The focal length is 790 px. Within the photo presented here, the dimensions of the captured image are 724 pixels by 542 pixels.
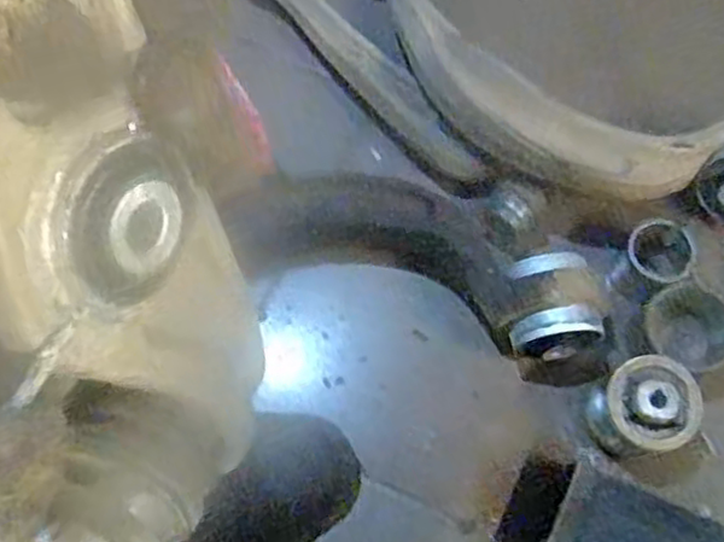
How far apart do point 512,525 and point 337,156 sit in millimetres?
374

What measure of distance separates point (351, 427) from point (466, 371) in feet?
0.359

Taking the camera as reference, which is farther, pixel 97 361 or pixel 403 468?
pixel 403 468

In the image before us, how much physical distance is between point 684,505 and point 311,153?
1.505ft

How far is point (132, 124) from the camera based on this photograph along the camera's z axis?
0.606 ft

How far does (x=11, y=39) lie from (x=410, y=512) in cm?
57.3

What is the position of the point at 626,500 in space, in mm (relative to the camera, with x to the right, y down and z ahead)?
(211, 183, 622)

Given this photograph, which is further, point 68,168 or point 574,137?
point 574,137

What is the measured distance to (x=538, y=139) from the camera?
67.1 cm

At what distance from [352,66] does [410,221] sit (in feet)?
0.572

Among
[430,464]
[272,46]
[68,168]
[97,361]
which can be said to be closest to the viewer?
[68,168]

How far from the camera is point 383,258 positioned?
70.7 cm

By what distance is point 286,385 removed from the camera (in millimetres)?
686

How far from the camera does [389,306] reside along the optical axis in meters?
0.697

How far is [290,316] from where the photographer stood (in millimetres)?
707

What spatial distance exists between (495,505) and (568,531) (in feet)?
0.199

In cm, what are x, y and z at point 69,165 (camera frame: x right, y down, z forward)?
(-6.3, -2.3, 17.3)

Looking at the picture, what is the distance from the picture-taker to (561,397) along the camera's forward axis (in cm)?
65.7

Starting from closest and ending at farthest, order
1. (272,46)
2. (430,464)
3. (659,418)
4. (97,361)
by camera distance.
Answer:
(97,361), (659,418), (430,464), (272,46)

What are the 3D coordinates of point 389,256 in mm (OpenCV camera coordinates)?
(24, -13, 706)

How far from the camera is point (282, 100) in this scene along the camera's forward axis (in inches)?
31.11

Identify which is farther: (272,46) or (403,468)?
(272,46)

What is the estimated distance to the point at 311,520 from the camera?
0.653 metres
